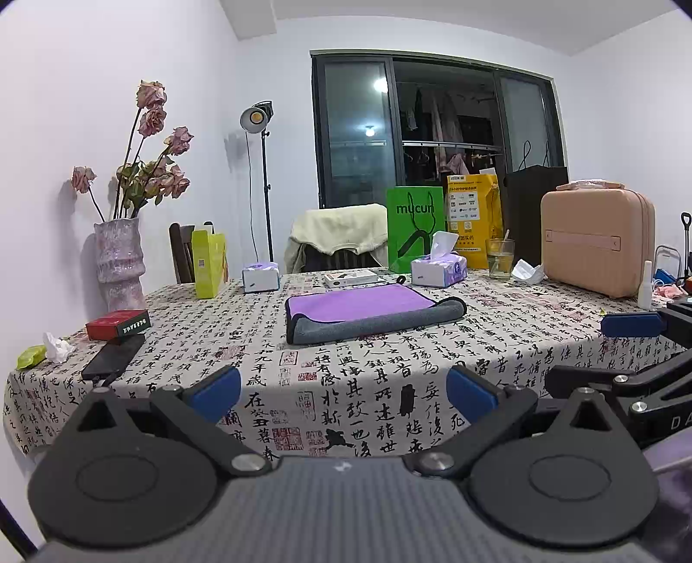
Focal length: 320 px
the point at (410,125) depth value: 337 cm.
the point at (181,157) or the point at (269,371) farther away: The point at (181,157).
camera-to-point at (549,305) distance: 53 cm.
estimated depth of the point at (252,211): 208 cm.
